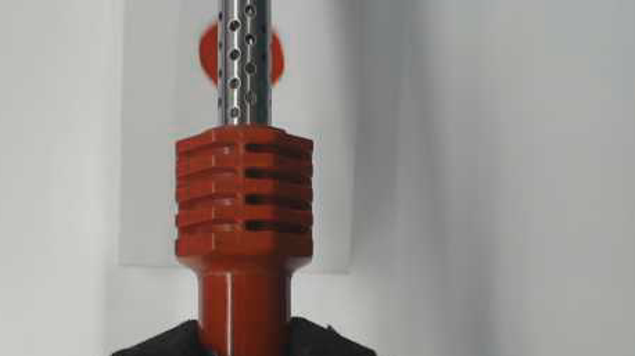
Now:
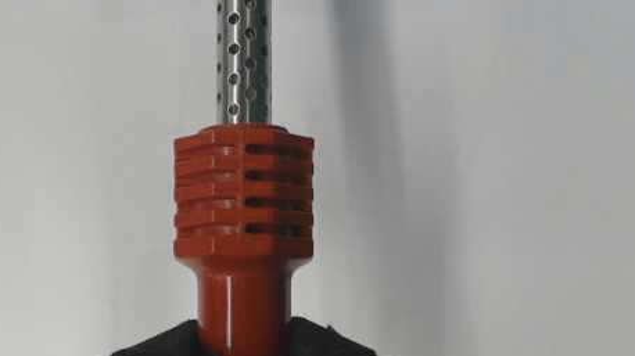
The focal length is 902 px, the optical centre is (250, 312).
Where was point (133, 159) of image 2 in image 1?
out of view
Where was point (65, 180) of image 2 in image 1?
out of view
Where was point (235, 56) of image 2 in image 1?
moved
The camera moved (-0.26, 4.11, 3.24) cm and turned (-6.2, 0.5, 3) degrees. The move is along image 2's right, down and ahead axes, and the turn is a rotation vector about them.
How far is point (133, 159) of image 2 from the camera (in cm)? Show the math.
Same point in image 1: out of view, so can't triangulate
Estimated depth ≈ 20.6 cm
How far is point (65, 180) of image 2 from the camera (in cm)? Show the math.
Same point in image 1: out of view, so can't triangulate
Estimated depth ≈ 20.6 cm
